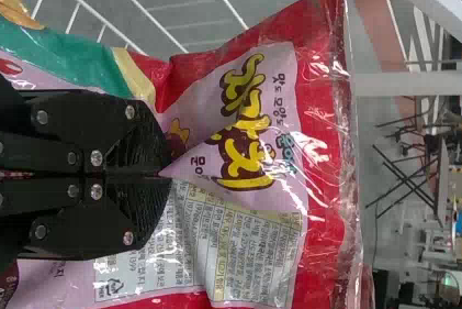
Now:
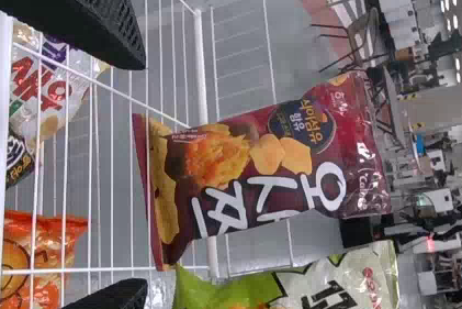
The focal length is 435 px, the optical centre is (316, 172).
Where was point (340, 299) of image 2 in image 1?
out of view
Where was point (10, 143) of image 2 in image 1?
out of view
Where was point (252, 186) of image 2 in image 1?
out of view
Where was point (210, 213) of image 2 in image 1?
out of view
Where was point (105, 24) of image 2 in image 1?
moved
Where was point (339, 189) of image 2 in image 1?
out of view
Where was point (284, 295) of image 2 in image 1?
out of view
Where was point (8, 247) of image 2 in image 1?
out of view
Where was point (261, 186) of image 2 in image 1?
out of view
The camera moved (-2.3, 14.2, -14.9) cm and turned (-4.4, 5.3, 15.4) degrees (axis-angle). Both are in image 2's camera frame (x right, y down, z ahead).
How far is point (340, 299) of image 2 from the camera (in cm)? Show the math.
Match in image 1: out of view, so can't triangulate
Depth ≈ 39.7 cm
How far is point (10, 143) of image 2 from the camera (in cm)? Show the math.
Match in image 1: out of view, so can't triangulate
Depth ≈ 49.3 cm
